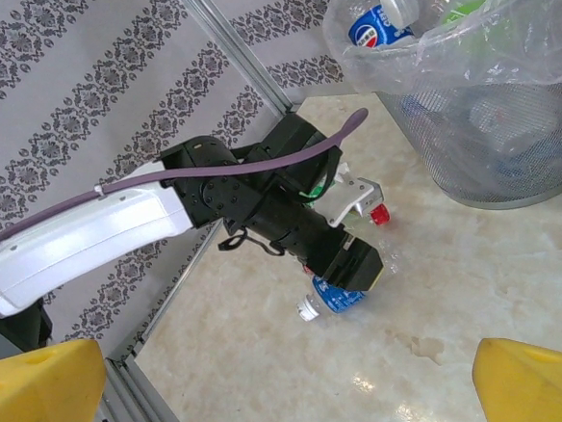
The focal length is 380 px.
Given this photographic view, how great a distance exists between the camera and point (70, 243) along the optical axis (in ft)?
1.045

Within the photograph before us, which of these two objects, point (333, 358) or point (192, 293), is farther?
point (192, 293)

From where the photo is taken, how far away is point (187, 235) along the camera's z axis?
89.8cm

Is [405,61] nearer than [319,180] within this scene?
Yes

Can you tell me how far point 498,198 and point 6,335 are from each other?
1.747 feet

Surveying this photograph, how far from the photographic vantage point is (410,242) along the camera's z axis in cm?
53.1

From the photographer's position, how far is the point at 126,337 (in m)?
0.846

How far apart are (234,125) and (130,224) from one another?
2.077 ft

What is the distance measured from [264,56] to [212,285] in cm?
52.6

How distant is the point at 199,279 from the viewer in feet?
2.552

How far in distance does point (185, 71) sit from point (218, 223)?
1.117ft

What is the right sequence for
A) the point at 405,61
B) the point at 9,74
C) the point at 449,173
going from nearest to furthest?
the point at 405,61, the point at 449,173, the point at 9,74

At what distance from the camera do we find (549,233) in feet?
1.403

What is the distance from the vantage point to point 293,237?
41.1 cm

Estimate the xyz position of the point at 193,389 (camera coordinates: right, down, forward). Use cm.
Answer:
(-14.4, 29.6, 62.2)

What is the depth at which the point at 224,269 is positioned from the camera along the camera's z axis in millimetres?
748

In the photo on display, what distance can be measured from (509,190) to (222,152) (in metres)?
0.338

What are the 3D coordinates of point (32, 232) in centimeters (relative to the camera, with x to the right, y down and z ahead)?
(-20.9, 1.8, 31.8)

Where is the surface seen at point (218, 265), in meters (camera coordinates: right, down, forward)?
(-0.125, 0.110, 0.767)

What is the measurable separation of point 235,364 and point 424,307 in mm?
310

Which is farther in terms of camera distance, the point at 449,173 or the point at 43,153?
the point at 43,153

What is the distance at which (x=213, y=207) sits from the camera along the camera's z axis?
353 mm

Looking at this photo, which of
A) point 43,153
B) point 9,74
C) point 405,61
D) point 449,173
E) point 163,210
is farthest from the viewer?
point 43,153
